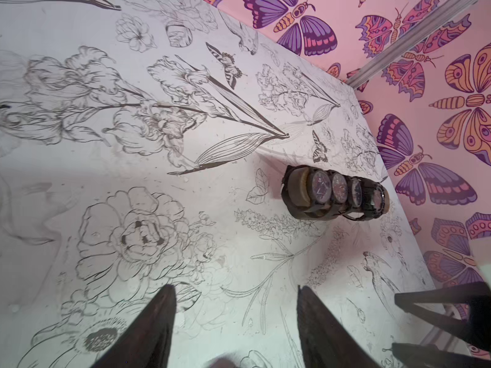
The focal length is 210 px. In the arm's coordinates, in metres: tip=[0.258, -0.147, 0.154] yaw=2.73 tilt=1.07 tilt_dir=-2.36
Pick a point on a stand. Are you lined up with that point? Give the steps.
Stand: at (299, 191)
Where the gripper would land if lowered straight down: (155, 297)
Gap right in the picture ~ 0.135 m
Gap up in the picture ~ 0.109 m
Picture right, in the arm's axes = (cos(yaw), sin(yaw)) = (cos(2.73), sin(2.73)) = (-0.916, 0.400)
Picture up, in the arm's axes = (-sin(yaw), cos(yaw)) = (-0.400, -0.916)
Move = gap right * picture right + gap up * picture up = 0.135 * (-0.916, 0.400) + 0.109 * (-0.400, -0.916) = (-0.167, -0.046) m
New position = tip + move = (0.258, -0.147) + (-0.167, -0.046) = (0.091, -0.193) m
Distance to move = sqrt((-0.167)**2 + (-0.046)**2) = 0.173 m
Lined up (within 0.02 m)? 0.173 >= 0.02, so no
